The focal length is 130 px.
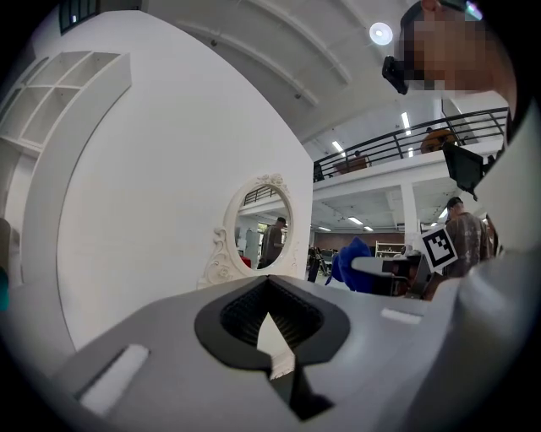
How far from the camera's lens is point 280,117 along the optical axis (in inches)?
41.91

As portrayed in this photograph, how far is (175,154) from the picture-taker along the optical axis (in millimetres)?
558

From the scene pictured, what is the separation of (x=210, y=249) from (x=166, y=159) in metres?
0.530

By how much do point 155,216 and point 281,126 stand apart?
3.994 feet

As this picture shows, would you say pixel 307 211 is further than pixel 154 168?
Yes

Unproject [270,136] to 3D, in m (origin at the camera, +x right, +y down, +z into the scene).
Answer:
(0.023, -0.642, 0.958)

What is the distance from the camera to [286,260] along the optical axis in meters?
0.884

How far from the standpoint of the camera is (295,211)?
98.5cm

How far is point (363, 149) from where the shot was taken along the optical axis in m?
2.692

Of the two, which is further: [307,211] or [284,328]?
[307,211]

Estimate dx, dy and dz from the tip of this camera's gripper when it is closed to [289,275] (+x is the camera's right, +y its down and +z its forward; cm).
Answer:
(15.6, 40.5, 77.9)

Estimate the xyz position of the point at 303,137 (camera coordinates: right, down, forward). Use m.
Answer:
(1.337, -2.861, 4.293)

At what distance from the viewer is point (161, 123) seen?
0.500 meters

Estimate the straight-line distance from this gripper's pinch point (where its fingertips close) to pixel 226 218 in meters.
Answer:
0.618

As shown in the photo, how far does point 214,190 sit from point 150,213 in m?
0.351

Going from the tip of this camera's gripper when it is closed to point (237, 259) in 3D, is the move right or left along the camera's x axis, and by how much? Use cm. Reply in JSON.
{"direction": "left", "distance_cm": 17.0}

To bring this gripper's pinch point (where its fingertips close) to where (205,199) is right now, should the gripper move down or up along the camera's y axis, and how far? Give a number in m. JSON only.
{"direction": "up", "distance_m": 0.132}

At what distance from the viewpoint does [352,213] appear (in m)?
4.086

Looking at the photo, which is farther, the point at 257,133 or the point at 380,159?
the point at 380,159

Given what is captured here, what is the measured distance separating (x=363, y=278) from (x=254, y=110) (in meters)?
1.229

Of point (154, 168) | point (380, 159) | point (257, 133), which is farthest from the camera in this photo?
point (380, 159)

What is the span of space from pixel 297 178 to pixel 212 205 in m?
0.770

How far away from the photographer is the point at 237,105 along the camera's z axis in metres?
0.796

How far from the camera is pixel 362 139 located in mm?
3748

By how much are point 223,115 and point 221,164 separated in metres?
0.388

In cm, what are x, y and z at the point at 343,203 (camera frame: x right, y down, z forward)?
(236.4, -32.0, 362.1)

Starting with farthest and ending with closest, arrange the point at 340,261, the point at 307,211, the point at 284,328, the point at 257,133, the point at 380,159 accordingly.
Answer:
the point at 380,159
the point at 307,211
the point at 257,133
the point at 340,261
the point at 284,328
